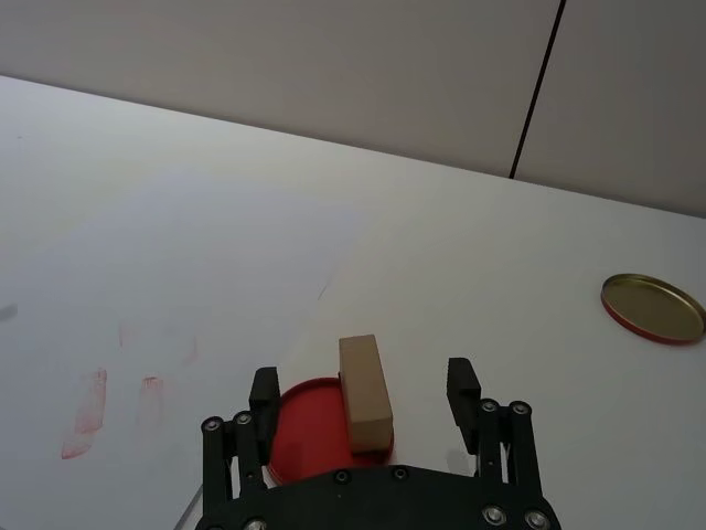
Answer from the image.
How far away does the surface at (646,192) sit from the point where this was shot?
41.3 cm
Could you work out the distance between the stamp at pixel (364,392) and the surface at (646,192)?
37.3 cm
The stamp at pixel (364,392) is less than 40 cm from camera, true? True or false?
True
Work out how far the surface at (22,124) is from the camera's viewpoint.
48.7 cm
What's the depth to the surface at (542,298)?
31.3 cm
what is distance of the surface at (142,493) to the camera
19.2 cm
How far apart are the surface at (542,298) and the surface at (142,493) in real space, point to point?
27.2 cm
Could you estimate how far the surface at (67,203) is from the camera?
36.7 cm
